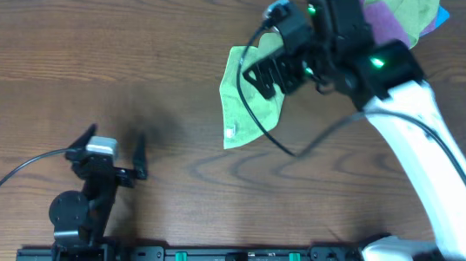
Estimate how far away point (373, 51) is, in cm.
46.1
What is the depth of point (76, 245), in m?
0.597
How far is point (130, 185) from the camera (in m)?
0.712
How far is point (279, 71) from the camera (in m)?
0.592
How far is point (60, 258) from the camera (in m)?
0.610
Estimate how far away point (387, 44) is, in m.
0.466
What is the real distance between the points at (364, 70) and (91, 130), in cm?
50.7
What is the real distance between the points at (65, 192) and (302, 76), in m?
0.391
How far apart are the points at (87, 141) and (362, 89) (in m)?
0.511
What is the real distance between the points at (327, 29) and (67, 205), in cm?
44.0
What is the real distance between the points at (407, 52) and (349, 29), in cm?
7.5
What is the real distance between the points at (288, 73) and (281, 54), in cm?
3.2
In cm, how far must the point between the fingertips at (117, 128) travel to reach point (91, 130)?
4.7
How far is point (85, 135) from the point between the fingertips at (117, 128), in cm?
6.0
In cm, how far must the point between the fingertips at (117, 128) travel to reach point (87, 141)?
6.0
